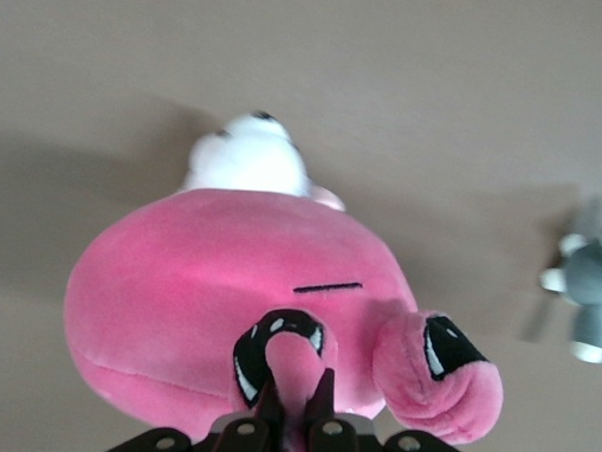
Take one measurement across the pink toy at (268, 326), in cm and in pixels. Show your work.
True size ≈ 18.7 cm
Opposite edges: (85, 251), (495, 420)
Size in the image = √((495 - 85)² + (420 - 251)²) = 443 px
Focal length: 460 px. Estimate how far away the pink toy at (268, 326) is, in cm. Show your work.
Depth = focal length × true size / size in the image = 460 × 18.7 / 443 = 19.4 cm
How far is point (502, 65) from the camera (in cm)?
64.6
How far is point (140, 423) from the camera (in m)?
0.582
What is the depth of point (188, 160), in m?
0.513
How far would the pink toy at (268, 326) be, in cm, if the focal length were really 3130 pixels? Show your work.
Depth = focal length × true size / size in the image = 3130 × 18.7 / 443 = 132.1 cm
